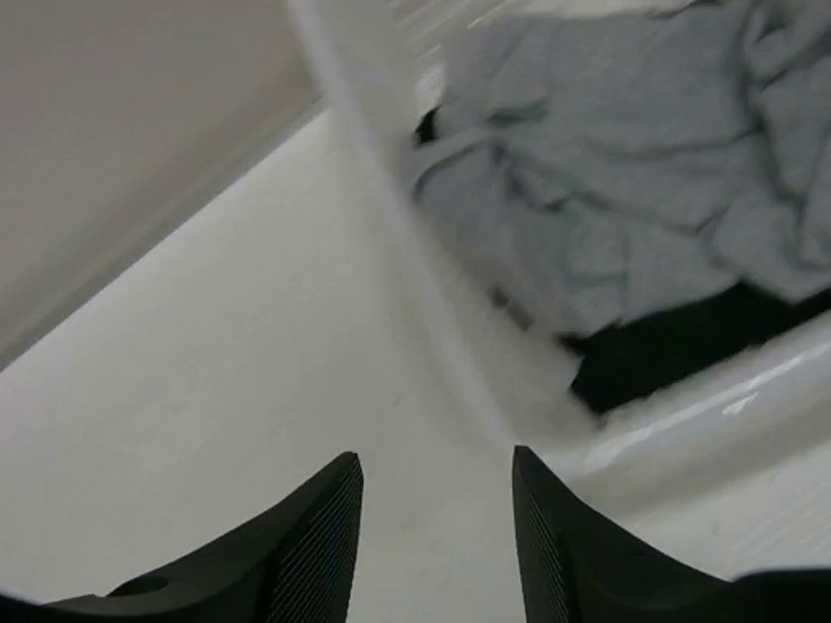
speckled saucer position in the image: Not in frame.
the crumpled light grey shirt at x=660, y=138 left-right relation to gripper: right
